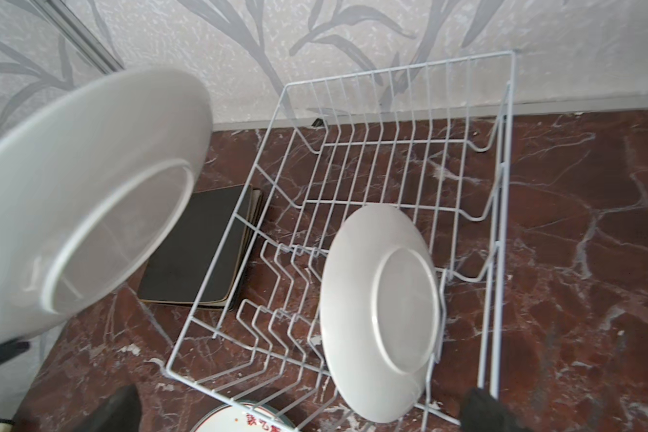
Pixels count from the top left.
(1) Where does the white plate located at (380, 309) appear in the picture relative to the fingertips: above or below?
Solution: above
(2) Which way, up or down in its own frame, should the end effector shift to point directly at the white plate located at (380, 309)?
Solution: down
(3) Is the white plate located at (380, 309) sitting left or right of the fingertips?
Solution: right
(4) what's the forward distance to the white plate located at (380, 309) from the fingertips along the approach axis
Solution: around 16.1 centimeters
